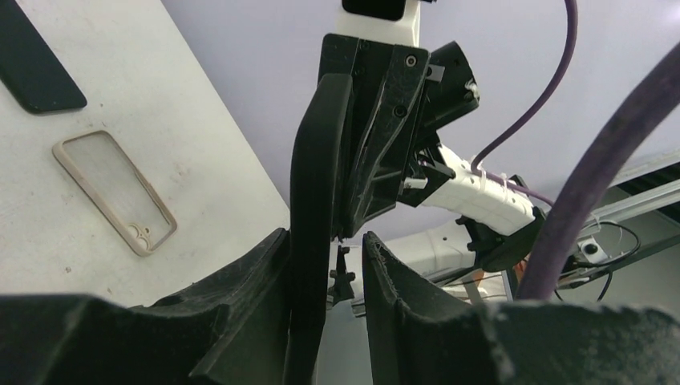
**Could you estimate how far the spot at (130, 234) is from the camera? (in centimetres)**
38.1 cm

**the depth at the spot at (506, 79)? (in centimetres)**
74.1 cm

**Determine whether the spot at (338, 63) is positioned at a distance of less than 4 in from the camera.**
no

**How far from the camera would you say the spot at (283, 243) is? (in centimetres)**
12.1 cm

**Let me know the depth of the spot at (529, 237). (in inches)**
18.0 in

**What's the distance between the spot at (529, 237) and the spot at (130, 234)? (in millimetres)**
491 mm

